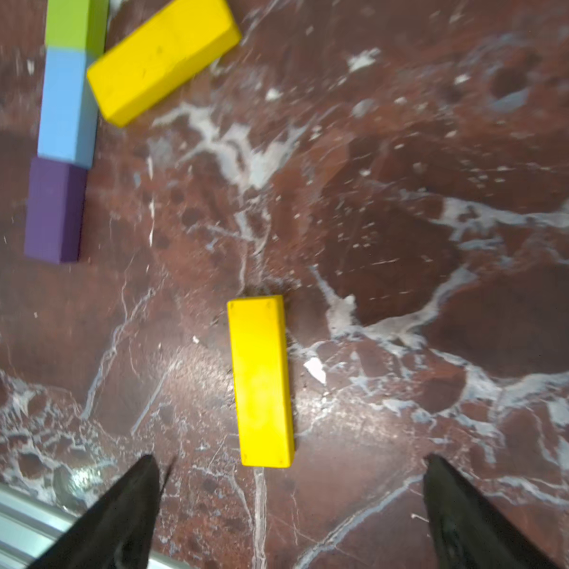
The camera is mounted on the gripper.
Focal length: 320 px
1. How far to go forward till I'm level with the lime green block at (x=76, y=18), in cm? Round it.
Estimated 17 centimeters.
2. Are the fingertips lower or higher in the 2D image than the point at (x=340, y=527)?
The fingertips are higher in the 2D image.
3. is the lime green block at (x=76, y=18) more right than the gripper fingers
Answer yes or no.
no
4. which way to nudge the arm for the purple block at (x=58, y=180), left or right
The purple block at (x=58, y=180)? left.
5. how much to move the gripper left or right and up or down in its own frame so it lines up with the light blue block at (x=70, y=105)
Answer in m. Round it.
It's 0.14 meters left and 0.09 meters up in the gripper's frame.
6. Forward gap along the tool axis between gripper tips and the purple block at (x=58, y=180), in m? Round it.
I'd say 0.14 meters.
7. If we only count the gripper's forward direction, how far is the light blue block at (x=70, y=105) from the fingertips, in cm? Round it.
16 centimeters or so.
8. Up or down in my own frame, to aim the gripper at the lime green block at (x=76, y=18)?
For pointing at the lime green block at (x=76, y=18), the required vertical shift in gripper coordinates is up.
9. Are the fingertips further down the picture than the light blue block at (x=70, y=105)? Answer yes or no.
Yes.
